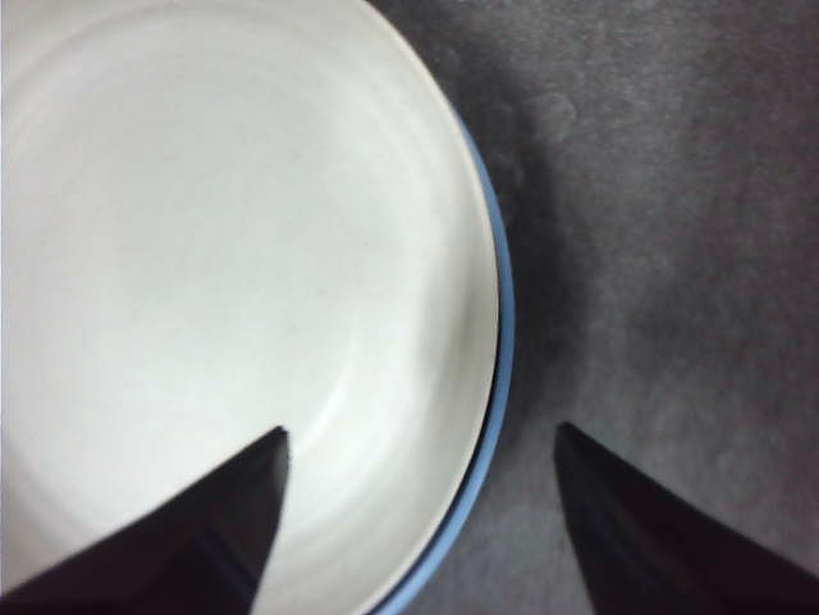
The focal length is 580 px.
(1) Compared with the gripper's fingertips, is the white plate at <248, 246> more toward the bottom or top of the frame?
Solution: top
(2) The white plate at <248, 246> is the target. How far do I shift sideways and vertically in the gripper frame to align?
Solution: left 2.2 inches and up 0.9 inches
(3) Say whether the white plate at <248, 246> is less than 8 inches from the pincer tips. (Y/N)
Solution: Y
